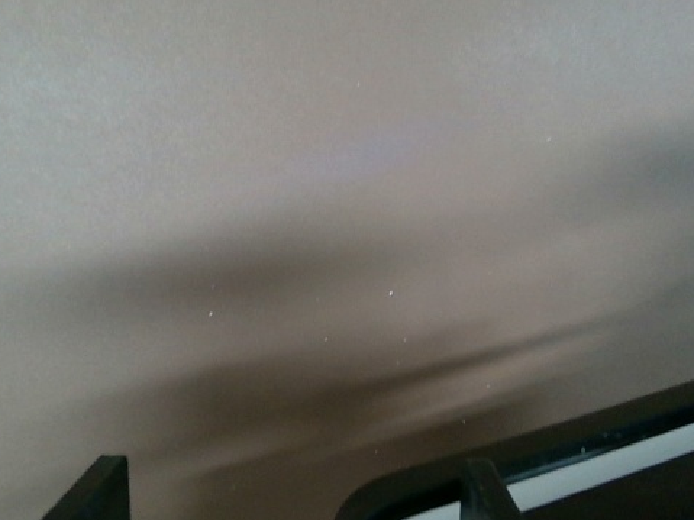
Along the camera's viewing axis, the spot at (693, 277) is 37.6 centimeters out.
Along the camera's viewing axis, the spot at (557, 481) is 21.2 centimeters out.
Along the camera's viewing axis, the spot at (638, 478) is 22.0 centimeters out.
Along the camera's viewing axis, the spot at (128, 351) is 26.3 centimeters out.
